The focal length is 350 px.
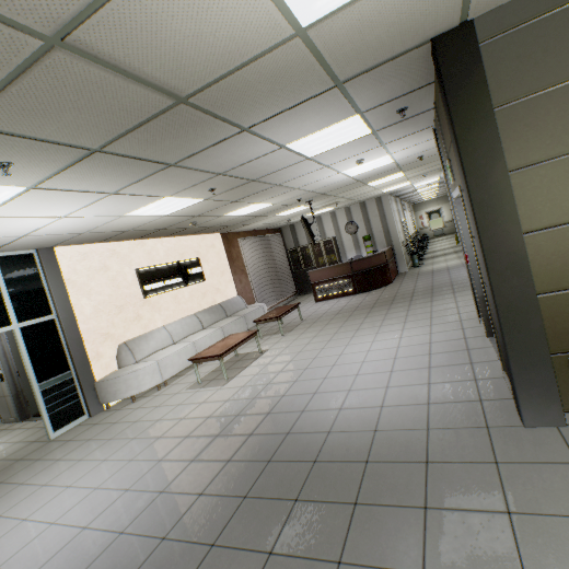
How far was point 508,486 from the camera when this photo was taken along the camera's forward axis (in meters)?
2.47

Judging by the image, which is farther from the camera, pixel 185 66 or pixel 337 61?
pixel 337 61

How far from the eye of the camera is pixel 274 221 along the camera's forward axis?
507 inches

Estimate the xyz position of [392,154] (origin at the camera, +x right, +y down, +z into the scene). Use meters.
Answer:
(2.10, -2.53, 6.85)

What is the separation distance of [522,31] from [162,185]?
398cm

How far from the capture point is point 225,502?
3.09 m

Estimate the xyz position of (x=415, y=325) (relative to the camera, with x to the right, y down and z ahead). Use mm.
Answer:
(2505, 787, 6785)

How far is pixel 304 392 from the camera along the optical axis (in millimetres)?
5029

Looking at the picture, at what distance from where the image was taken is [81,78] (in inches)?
80.9

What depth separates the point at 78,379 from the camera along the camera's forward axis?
21.4 feet

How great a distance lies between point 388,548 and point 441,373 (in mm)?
2637

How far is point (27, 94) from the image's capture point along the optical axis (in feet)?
6.77

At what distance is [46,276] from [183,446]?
4.29 m

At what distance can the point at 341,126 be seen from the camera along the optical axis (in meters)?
4.29

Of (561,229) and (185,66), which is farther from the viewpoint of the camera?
(561,229)

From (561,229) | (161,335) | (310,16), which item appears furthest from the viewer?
(161,335)

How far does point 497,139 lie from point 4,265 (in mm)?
7169

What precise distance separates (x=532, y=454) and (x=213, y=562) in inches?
97.5

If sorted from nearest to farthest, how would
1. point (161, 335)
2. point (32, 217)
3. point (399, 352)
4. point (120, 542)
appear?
point (120, 542), point (32, 217), point (399, 352), point (161, 335)

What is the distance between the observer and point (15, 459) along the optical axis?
18.0 ft

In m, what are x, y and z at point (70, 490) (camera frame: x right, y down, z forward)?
(-2.48, 2.39, 4.03)

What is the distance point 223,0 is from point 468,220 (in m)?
3.06
